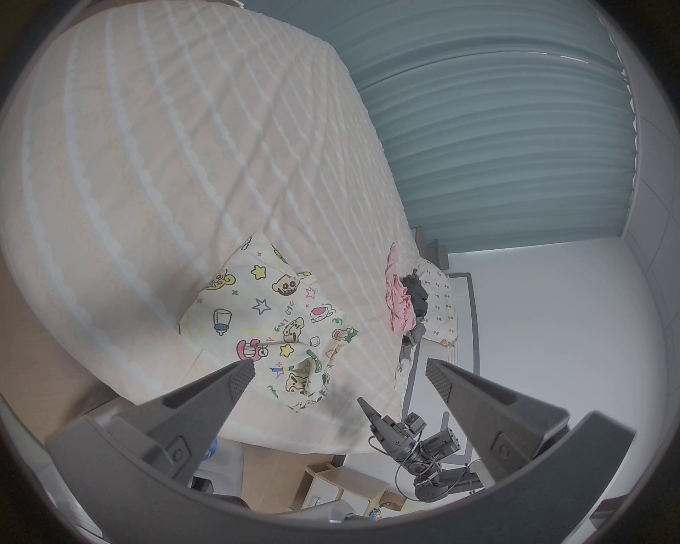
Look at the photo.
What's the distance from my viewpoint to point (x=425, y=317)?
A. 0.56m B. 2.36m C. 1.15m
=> C. 1.15m
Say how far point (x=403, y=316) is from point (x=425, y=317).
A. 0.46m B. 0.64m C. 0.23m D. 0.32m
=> A. 0.46m
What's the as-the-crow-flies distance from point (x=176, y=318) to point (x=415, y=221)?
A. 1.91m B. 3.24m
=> A. 1.91m
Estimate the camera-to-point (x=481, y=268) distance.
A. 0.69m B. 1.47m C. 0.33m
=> B. 1.47m
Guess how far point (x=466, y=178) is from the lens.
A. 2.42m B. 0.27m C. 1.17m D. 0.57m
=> C. 1.17m
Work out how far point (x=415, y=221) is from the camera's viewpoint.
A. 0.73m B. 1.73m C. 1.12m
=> B. 1.73m
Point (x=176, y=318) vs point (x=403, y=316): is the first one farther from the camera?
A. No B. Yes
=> A. No
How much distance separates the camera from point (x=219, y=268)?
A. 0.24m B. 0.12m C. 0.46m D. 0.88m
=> A. 0.24m
